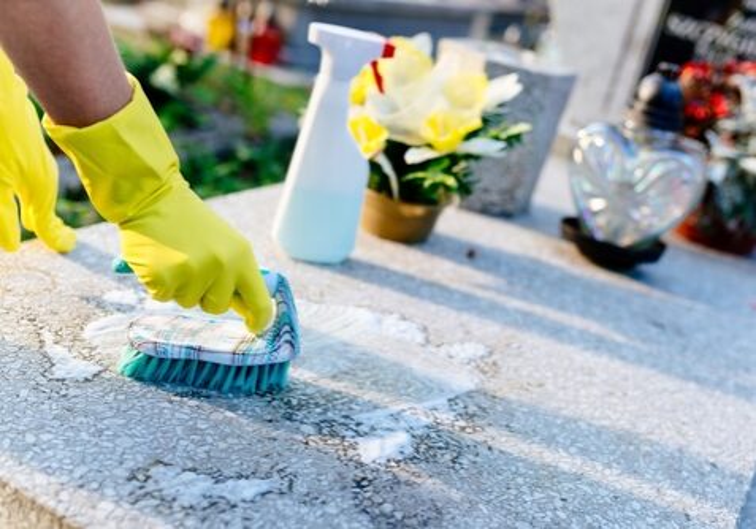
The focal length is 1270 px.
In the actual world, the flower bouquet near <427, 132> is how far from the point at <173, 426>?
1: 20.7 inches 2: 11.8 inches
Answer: 1: 20.7 inches
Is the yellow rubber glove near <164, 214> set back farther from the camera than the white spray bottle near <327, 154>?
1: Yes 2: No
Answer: 2: No
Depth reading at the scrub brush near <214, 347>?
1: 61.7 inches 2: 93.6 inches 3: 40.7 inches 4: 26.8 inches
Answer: 3: 40.7 inches
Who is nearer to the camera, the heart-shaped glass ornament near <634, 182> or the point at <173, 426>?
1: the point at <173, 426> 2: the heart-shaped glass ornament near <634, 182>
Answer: 1: the point at <173, 426>
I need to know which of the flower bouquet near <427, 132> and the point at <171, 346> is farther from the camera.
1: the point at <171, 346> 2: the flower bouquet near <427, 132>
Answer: 2: the flower bouquet near <427, 132>
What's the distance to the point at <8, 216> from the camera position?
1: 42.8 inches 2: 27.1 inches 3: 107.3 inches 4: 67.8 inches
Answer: 1: 42.8 inches
